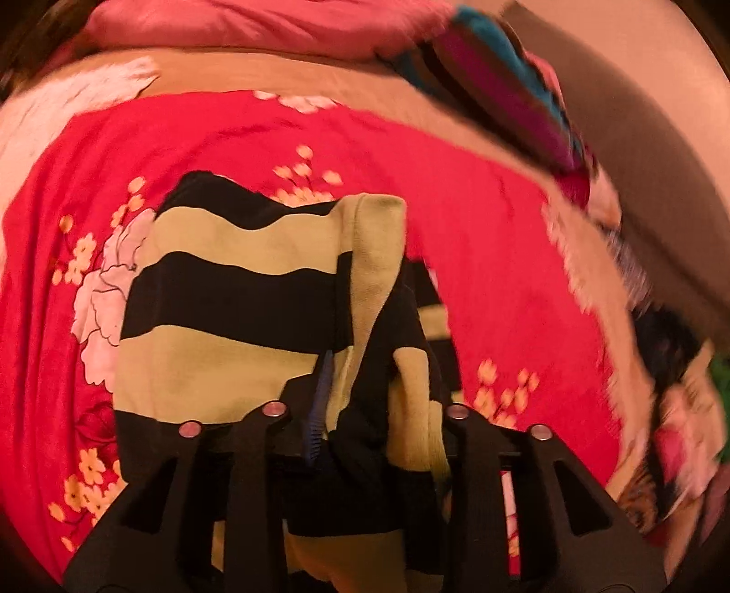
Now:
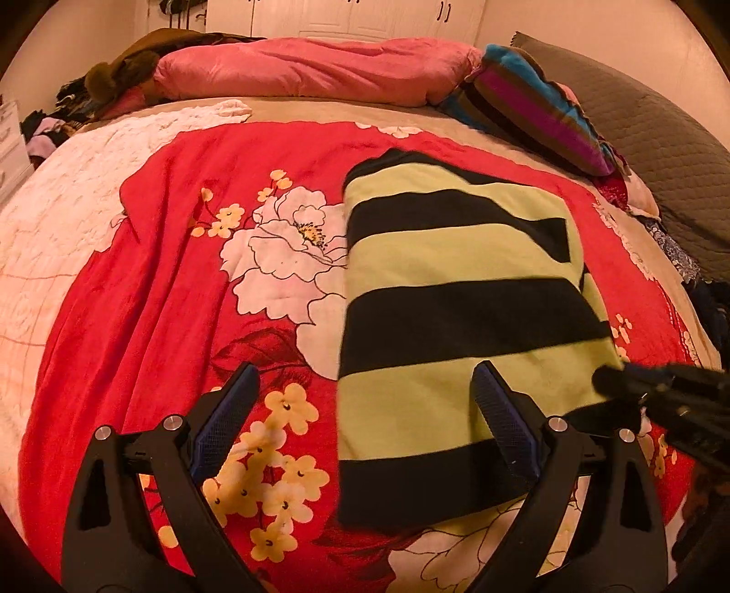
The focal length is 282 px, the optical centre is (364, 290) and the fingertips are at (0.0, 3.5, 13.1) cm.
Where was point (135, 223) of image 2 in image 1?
[11, 269]
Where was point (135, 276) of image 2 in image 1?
[15, 337]
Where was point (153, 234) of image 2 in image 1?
[22, 284]
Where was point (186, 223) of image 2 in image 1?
[47, 267]
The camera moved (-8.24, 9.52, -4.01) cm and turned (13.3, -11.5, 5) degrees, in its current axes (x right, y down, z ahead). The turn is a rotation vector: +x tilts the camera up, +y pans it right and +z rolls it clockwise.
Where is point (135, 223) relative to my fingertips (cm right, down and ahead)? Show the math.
Match in image 1: (11, 269)
Lens distortion: too large to triangulate
Estimated depth ≈ 18.3 cm
Right of the camera ≈ -20.5 cm
Down from the camera ≈ -6.0 cm
From the fingertips = (right, down, depth) - fingertips = (-20.5, -6.0, 18.3) - (0.0, 3.5, 13.1) = (-20.5, -9.5, 5.2) cm
Between the fingers? no
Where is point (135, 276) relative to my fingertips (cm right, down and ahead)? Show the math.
Match in image 1: (15, 337)
Lens distortion: too large to triangulate
Estimated depth ≈ 16.0 cm
Right of the camera ≈ -17.4 cm
Down from the camera ≈ -1.1 cm
From the fingertips = (right, down, depth) - fingertips = (-17.4, -1.1, 16.0) - (0.0, 3.5, 13.1) = (-17.4, -4.6, 2.9) cm
Between the fingers? no
